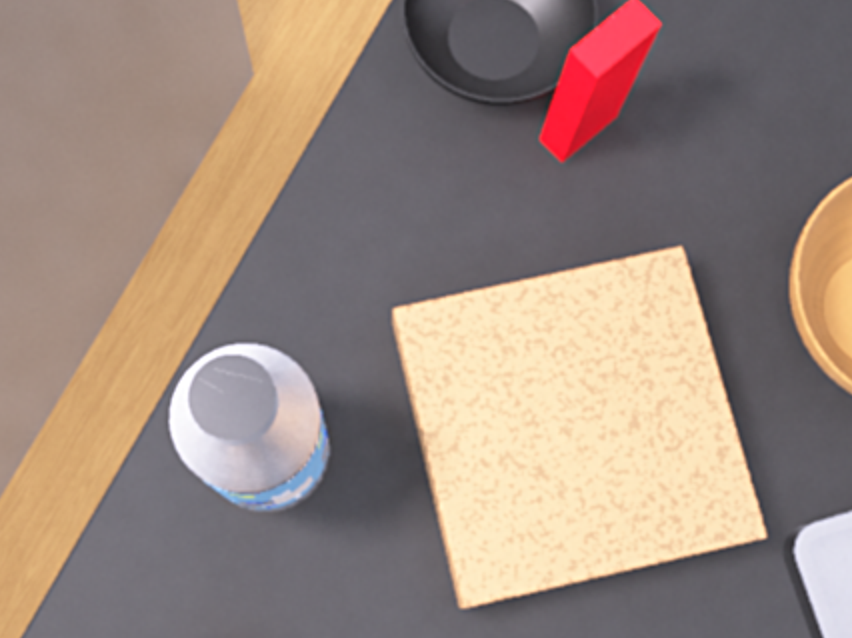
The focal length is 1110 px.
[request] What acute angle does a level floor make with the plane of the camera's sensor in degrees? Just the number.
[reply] 15
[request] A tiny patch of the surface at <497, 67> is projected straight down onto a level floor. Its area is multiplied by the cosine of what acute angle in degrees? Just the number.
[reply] 0
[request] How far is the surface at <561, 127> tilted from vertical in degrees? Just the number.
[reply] 0
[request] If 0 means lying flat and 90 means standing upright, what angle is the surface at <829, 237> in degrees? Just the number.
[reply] 48
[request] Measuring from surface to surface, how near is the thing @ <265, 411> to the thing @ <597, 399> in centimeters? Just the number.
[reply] 4.1
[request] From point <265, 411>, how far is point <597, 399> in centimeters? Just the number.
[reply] 17.2
